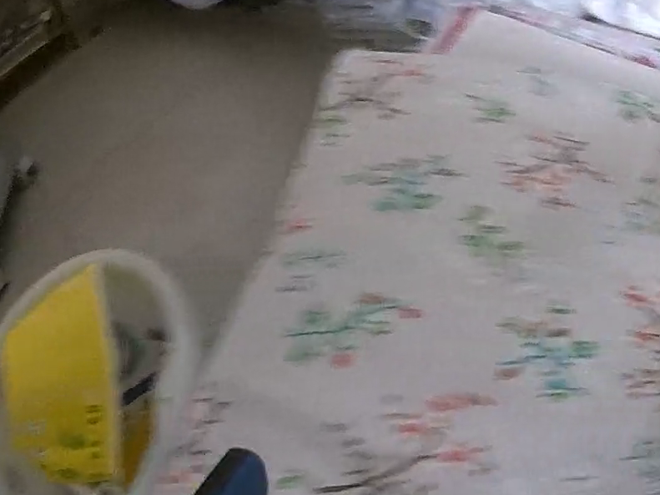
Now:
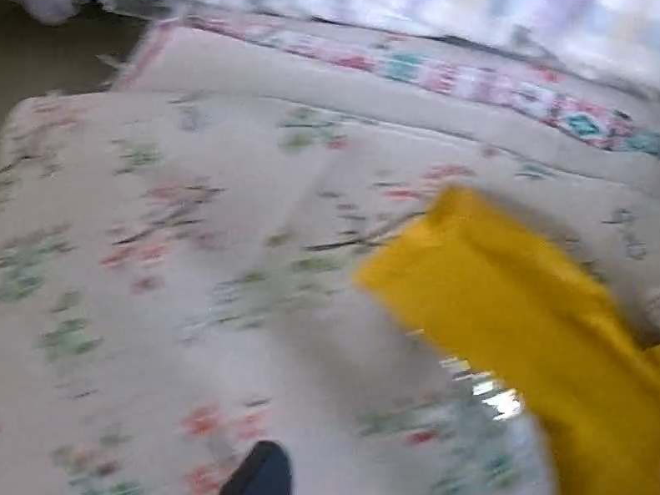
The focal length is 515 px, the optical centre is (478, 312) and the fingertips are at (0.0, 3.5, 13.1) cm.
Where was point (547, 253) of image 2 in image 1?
out of view
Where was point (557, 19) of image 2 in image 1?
out of view
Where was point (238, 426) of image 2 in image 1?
out of view
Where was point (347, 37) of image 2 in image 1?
[630, 40]
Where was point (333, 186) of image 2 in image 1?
out of view
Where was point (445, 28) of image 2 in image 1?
out of view
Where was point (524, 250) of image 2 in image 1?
out of view
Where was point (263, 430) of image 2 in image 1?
out of view
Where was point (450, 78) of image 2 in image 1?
out of view
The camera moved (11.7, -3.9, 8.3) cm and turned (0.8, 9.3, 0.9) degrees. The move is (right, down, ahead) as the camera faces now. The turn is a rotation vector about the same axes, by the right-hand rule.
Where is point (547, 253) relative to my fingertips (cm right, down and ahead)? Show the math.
In image 1: out of view, so can't triangulate
Depth by eye ≈ 17.1 cm
Right of the camera = (x - centre x) * depth / focal length = (547 - 478) * 17.1 / 515 = 2.3 cm
Down from the camera = (y - centre y) * depth / focal length = (253 - 312) * 17.1 / 515 = -2.0 cm
Offset = (right, down, depth) - fingertips = (2.3, -2.0, 17.1) - (0.0, 3.5, 13.1) = (2.3, -5.5, 4.0) cm
If I closed now, would that point be between the fingertips? no
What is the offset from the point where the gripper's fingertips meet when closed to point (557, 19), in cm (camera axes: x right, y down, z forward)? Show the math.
In image 1: out of view, so can't triangulate
Depth by eye ≈ 17.7 cm
Right of the camera ≈ 3.1 cm
Down from the camera ≈ -11.5 cm
Offset = (right, down, depth) - fingertips = (3.1, -11.5, 17.7) - (0.0, 3.5, 13.1) = (3.1, -15.0, 4.6) cm
If I closed now, would that point be between the fingertips? no
